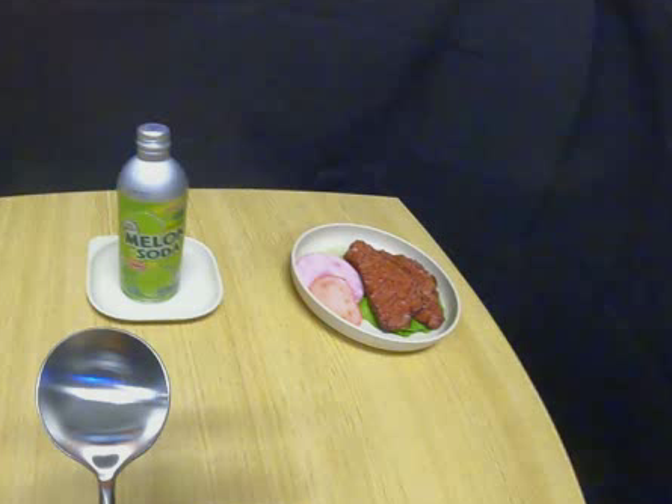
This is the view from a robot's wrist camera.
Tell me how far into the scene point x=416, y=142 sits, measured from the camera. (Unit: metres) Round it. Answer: It's 0.82 meters away.
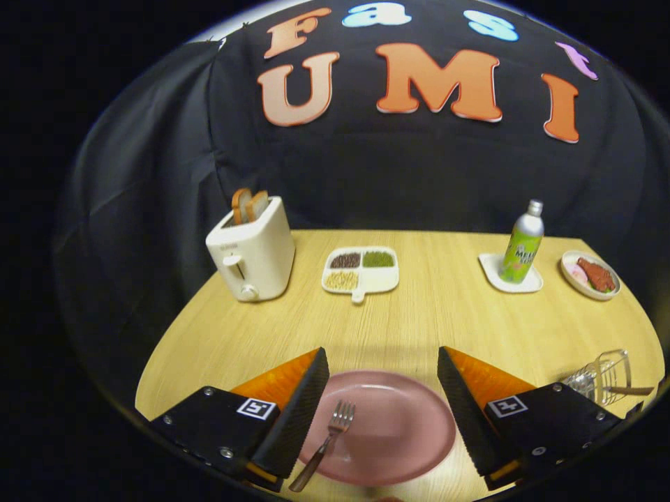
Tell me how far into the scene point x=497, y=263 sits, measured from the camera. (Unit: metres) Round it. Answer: It's 0.42 meters away.
